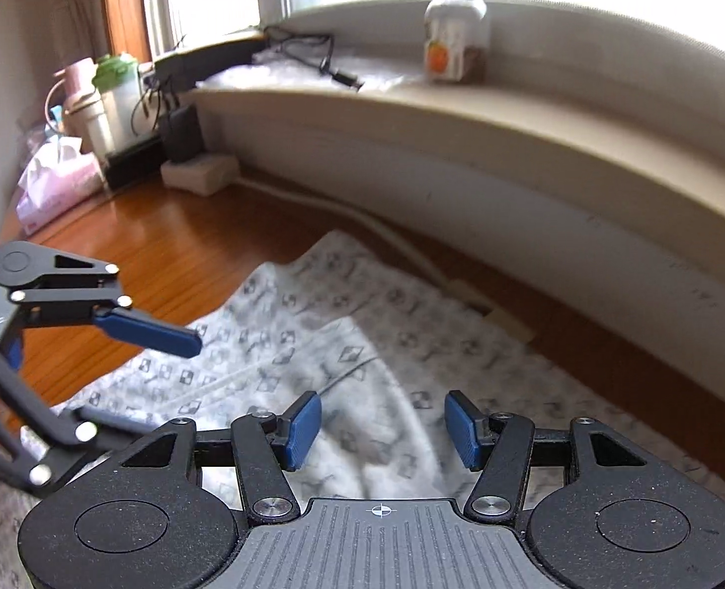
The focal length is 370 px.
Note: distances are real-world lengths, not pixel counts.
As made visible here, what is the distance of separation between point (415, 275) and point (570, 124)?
0.431 ft

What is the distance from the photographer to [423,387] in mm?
171

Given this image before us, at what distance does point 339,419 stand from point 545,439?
98mm

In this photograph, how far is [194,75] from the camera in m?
0.372

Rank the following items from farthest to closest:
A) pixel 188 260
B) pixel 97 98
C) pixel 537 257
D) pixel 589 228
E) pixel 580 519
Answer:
pixel 97 98 → pixel 188 260 → pixel 537 257 → pixel 589 228 → pixel 580 519

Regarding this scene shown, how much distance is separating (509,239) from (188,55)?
1.379 ft

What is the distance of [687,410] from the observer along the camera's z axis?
14.3 cm

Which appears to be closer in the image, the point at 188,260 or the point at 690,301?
the point at 690,301

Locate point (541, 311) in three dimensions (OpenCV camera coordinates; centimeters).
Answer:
(10.7, 0.9, 21.0)

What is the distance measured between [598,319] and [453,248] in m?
0.110

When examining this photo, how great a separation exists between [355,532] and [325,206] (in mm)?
286

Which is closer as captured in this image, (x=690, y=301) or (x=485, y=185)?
(x=690, y=301)

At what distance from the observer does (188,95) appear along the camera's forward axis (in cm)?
37.0

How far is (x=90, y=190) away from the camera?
46.3cm

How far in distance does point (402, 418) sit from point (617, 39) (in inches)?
10.85

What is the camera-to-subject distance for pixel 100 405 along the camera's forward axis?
0.172 metres

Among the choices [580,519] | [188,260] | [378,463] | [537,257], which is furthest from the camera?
[188,260]

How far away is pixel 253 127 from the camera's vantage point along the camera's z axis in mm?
363

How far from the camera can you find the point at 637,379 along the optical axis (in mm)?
165

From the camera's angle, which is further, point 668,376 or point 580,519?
point 668,376

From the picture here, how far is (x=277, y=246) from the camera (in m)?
0.286

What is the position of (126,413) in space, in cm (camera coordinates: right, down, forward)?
(-12.8, 6.2, 16.9)

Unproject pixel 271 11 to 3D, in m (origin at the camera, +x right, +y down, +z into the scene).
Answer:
(-0.129, -0.386, 0.401)
